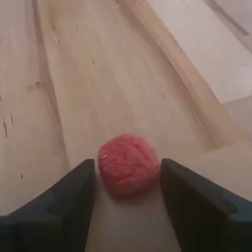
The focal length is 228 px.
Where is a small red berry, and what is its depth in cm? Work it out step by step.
Location: (118, 176)
Edges: (120, 134), (136, 193)
Apparent size = √((136 − 120)² + (193 − 134)²) = 61 px
Real size ≈ 2.6 cm
Depth = focal length × real size ÷ apparent size = 228 × 2.6 ÷ 61 = 9.7 cm
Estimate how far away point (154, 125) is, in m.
0.12
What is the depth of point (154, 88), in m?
0.13
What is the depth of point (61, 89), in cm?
13.1
